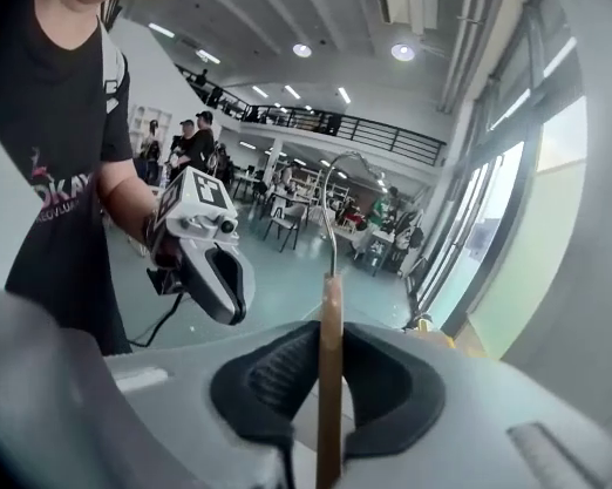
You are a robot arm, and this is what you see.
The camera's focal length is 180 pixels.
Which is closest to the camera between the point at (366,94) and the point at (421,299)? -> point at (421,299)
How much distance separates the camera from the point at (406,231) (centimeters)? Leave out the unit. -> 327
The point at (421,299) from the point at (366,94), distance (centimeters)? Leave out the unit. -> 516
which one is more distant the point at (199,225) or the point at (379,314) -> point at (379,314)
